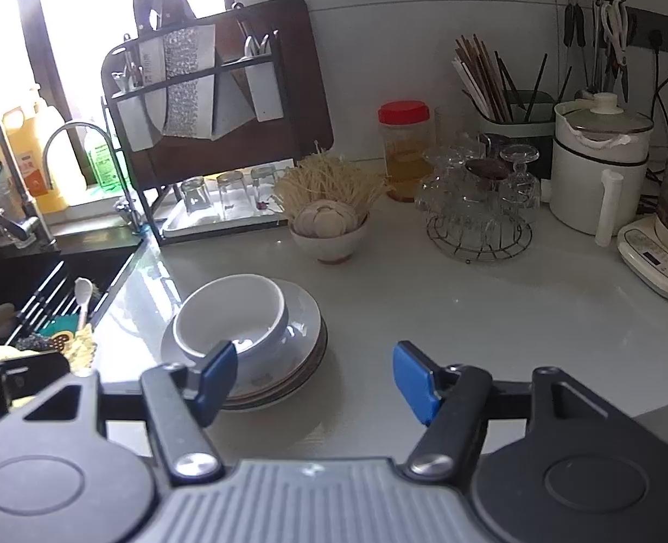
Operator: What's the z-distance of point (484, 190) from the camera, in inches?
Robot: 19.8
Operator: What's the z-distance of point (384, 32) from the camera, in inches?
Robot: 24.8
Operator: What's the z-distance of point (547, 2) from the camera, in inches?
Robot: 22.2
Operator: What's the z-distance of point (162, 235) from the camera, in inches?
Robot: 28.1
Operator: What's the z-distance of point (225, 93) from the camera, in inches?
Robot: 22.4
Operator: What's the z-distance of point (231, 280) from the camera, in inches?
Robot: 17.3
